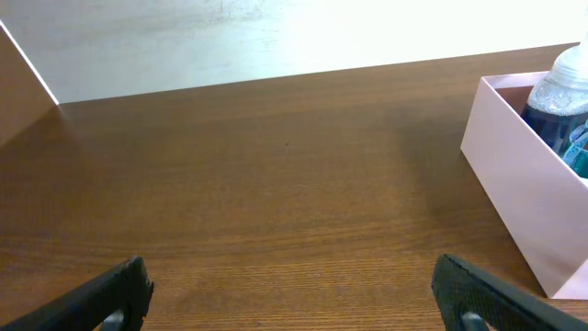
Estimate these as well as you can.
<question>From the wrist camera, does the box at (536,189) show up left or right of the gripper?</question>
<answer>Right.</answer>
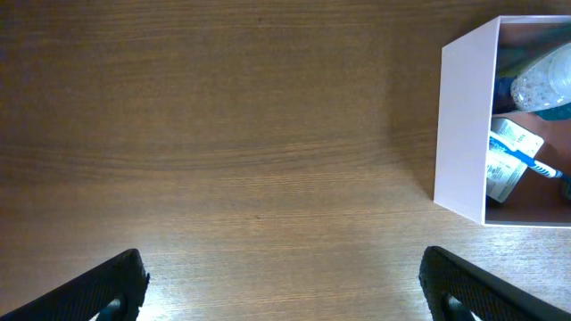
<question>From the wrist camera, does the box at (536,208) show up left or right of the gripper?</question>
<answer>Right.</answer>
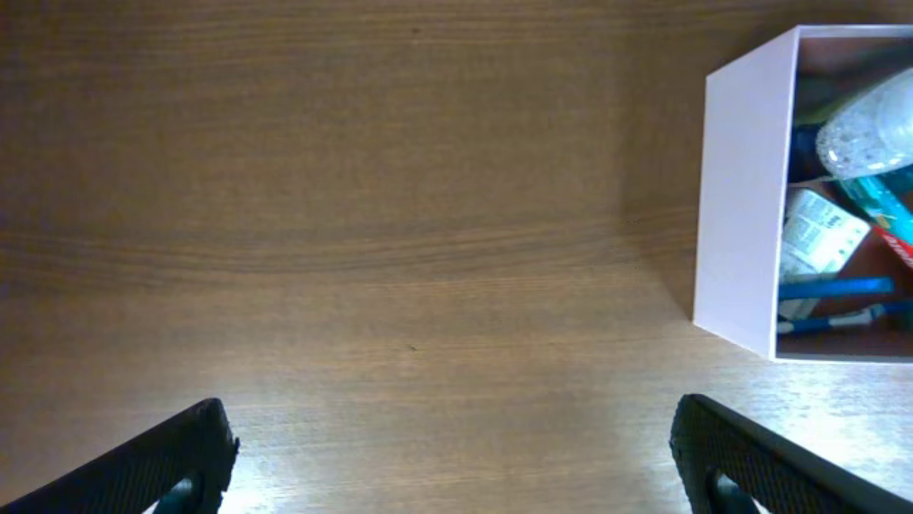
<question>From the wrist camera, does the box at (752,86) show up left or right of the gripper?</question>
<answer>Right.</answer>
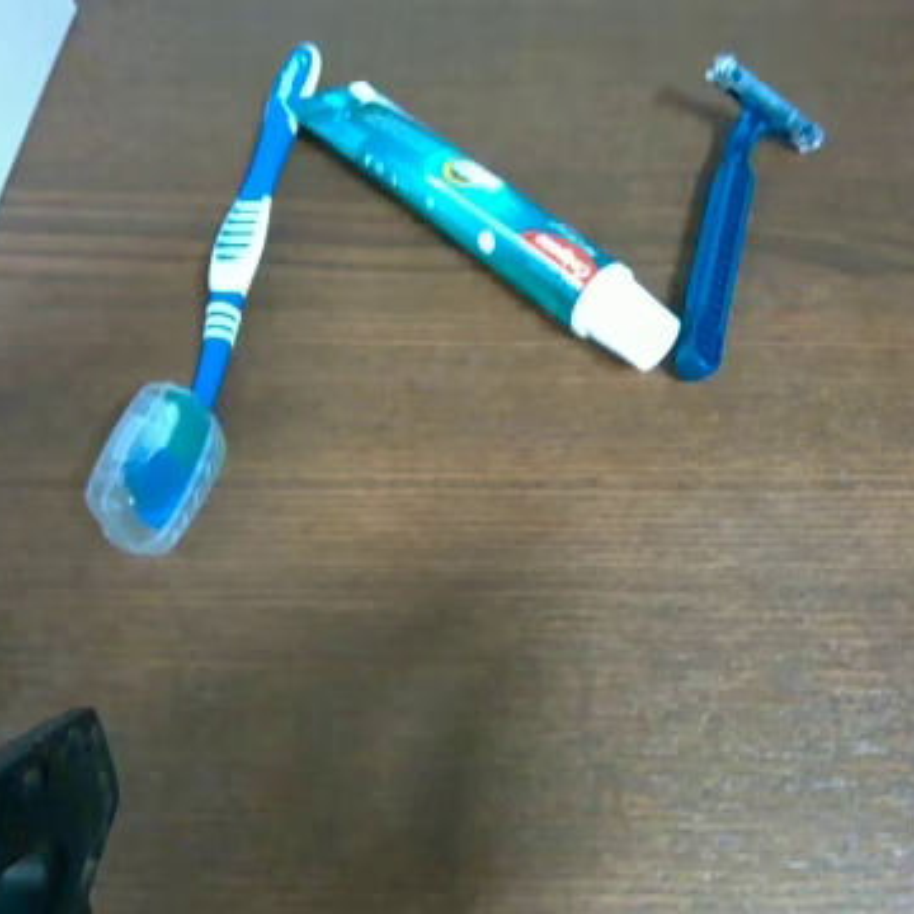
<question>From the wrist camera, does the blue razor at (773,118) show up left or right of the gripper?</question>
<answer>Right.</answer>
